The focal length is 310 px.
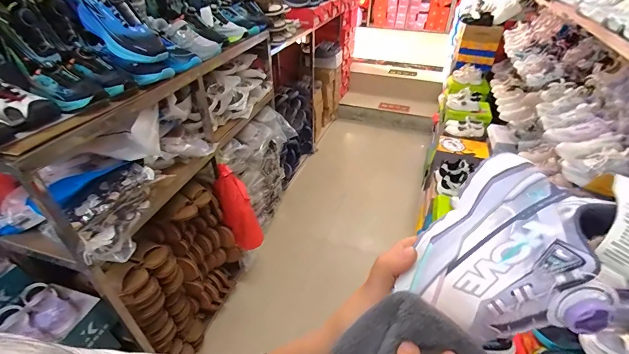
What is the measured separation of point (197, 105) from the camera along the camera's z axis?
1173 mm

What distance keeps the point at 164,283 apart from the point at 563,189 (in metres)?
1.149

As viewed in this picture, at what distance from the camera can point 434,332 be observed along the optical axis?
0.636 feet

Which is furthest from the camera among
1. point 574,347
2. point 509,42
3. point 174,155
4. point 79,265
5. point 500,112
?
point 509,42

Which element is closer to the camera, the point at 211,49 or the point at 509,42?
the point at 211,49

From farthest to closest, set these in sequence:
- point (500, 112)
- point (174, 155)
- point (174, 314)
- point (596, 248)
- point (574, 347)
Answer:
point (500, 112), point (174, 314), point (174, 155), point (574, 347), point (596, 248)

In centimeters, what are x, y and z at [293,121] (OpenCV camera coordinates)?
(-15.7, -40.8, 230.4)

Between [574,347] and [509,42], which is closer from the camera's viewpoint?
[574,347]

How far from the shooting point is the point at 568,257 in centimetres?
20.7

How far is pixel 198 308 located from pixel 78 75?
101.9cm

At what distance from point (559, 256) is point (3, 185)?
1.335 meters

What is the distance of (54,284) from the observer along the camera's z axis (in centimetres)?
93.2

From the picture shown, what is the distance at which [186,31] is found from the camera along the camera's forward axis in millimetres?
1058

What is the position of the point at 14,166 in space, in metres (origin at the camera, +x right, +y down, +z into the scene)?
(-0.601, -0.022, 0.626)

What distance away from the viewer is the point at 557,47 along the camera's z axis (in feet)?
5.245

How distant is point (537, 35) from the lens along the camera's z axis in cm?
175.7

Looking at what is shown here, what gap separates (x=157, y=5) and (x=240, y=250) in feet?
3.488

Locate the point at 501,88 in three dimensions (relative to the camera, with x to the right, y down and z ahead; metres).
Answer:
(1.171, -0.556, 1.952)

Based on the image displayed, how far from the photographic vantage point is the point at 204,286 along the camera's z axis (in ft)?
4.462

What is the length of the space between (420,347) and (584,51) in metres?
1.666

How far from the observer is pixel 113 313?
3.187 ft

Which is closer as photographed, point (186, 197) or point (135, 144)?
point (135, 144)

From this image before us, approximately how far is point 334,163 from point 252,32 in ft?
4.632
